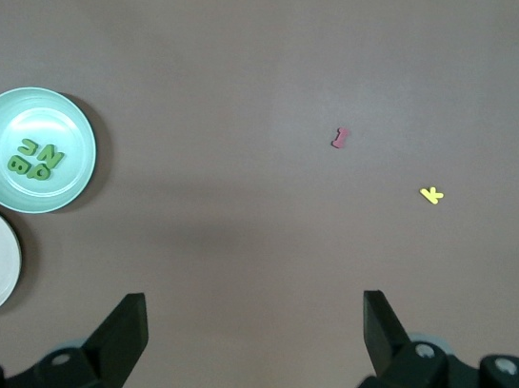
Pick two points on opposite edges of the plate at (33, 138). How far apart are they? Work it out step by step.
Actual size ≈ 19.8 cm
Edge pixels: (34, 87), (34, 212)
Apparent size = 212 − 87 = 125 px
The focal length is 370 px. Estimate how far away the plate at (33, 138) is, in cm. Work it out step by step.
Distance = focal length × actual size / apparent size = 370 × 19.8 / 125 = 58.6 cm
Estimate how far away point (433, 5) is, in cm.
59.4
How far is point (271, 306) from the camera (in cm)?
61.3
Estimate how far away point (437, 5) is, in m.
0.594
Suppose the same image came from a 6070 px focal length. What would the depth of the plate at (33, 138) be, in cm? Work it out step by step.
Distance = focal length × actual size / apparent size = 6070 × 19.8 / 125 = 961.5 cm
